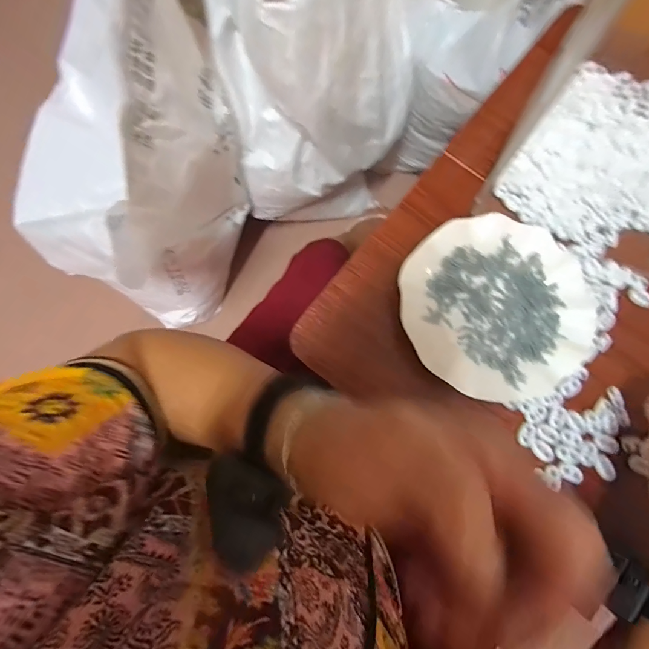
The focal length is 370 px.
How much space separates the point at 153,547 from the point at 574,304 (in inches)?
16.05

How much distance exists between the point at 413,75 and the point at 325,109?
0.196m

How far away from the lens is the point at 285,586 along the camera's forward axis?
23.0 cm

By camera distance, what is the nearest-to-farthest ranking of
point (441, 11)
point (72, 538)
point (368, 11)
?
point (72, 538) → point (368, 11) → point (441, 11)

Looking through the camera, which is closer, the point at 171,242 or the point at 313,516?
the point at 313,516

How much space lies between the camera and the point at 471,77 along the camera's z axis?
62.1 centimetres

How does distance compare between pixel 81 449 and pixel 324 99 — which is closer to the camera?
pixel 81 449

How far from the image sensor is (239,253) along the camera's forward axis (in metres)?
0.951

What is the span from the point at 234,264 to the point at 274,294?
477 mm

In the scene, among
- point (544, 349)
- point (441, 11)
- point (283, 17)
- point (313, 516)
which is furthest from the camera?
point (441, 11)

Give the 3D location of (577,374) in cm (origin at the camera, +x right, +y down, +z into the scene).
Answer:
(24.8, 4.9, 36.0)

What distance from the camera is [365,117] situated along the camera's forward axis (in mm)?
609

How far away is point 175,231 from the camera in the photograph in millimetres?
698

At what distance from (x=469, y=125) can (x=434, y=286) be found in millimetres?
208

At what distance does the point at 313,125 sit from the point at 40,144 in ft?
1.424

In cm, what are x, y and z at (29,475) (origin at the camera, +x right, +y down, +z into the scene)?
(-14.2, 7.3, 17.5)

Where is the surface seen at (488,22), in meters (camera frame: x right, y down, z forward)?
(0.263, -0.485, 0.593)

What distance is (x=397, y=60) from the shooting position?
60.6cm

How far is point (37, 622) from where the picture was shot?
0.148 m

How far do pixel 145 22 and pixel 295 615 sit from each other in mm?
596

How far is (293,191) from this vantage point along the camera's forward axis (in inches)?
29.18

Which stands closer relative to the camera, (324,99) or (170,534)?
(170,534)

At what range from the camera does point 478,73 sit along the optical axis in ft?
2.019
